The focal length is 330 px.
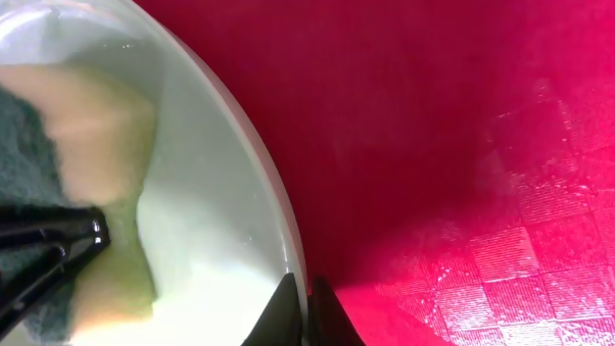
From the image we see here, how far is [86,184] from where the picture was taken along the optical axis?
0.339 ft

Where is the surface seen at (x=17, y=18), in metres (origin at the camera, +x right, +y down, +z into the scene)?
(-0.102, -0.054, 0.114)

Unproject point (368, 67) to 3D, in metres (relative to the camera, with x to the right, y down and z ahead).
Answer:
(0.015, -0.026, 0.080)

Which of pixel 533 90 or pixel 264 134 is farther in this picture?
pixel 264 134

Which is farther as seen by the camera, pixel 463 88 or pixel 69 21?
pixel 69 21

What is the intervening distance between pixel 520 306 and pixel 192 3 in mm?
119

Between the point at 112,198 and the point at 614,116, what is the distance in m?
0.14

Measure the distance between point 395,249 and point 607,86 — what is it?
0.06 m

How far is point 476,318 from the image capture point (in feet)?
0.29

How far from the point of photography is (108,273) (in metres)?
0.12

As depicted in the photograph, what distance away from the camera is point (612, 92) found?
0.07m

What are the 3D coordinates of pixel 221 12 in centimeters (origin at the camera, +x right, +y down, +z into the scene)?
(-2.4, -4.4, 9.0)

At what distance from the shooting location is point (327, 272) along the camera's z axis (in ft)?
0.33

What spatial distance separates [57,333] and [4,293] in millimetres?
26

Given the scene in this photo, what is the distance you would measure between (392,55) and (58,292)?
13.6 centimetres

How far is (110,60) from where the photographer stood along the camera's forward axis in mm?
107

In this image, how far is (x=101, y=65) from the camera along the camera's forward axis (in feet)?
0.36

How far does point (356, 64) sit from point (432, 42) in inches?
0.70

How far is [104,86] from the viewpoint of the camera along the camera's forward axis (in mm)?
104

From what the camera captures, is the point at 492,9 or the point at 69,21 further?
the point at 69,21

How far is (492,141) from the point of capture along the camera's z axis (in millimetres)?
75
